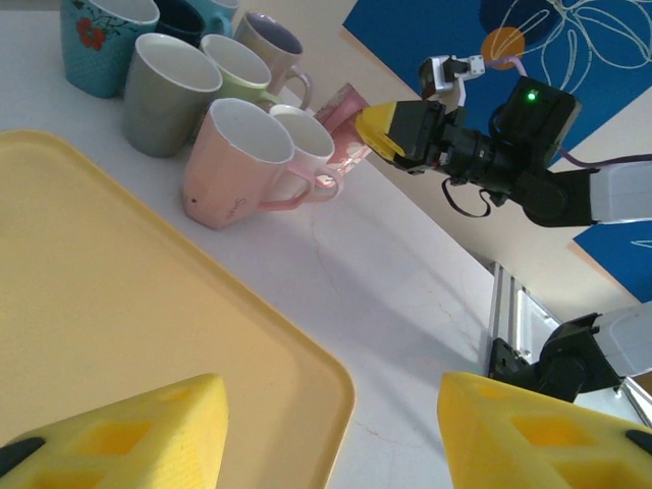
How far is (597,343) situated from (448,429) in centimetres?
42.1

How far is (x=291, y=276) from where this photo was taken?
0.435 m

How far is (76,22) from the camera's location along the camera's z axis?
0.368 meters

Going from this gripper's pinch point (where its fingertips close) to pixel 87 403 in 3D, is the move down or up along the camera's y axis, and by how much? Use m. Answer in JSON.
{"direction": "down", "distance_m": 0.069}

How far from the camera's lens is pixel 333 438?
1.111 ft

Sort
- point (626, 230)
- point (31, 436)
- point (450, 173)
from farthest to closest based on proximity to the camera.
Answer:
point (626, 230), point (450, 173), point (31, 436)

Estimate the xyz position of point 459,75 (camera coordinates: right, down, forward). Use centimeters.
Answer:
(14.5, -18.3, 43.4)

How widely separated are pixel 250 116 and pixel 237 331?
19.9 centimetres

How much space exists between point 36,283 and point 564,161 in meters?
0.706

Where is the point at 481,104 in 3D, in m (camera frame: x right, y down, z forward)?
(0.251, -0.226, 0.646)

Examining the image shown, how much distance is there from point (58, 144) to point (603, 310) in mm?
858

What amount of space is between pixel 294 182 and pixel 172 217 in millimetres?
126

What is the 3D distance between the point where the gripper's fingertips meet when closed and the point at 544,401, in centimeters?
4.4

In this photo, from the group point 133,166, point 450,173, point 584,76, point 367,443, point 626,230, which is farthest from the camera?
point 626,230

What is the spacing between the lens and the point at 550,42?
0.575 metres

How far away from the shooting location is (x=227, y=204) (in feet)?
1.233

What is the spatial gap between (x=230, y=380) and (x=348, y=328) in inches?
6.03

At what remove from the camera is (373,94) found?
27.75 inches

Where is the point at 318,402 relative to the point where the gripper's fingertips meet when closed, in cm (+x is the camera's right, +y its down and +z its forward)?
(-0.9, 10.6, 26.2)

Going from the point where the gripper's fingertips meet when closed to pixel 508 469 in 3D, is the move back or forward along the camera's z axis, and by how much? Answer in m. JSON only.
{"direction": "back", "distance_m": 0.034}

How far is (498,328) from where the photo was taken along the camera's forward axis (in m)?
0.611

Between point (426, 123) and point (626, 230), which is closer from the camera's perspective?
point (426, 123)

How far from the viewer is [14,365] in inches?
9.83

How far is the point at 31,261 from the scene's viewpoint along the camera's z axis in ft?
0.958

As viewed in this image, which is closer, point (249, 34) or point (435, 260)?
point (249, 34)

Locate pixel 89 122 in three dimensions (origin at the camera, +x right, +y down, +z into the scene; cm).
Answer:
(-24.1, -12.3, 40.3)

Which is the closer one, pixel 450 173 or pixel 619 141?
pixel 450 173
